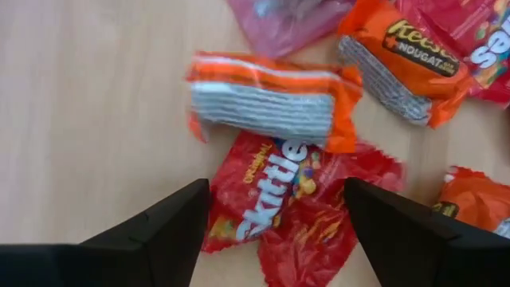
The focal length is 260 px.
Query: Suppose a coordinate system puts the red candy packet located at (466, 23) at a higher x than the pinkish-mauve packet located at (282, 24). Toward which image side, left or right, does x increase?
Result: Right
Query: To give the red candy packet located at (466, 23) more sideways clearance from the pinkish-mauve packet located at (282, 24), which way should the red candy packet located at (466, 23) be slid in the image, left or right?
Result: Right
